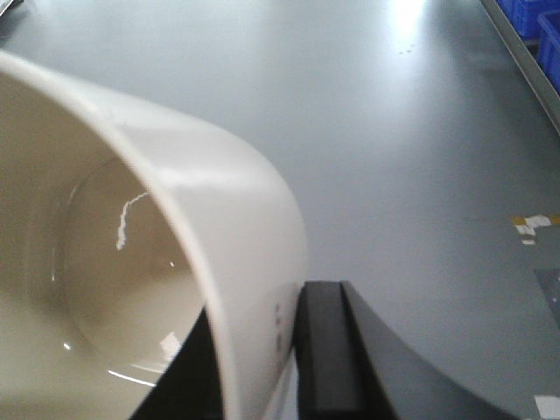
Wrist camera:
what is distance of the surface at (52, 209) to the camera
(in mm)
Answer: 155
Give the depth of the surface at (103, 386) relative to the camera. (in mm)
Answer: 149
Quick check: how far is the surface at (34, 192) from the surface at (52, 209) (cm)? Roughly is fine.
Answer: 1
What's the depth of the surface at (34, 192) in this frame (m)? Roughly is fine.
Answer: 0.15
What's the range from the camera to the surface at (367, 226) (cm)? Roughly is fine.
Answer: 135
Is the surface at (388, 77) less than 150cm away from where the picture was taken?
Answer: No.
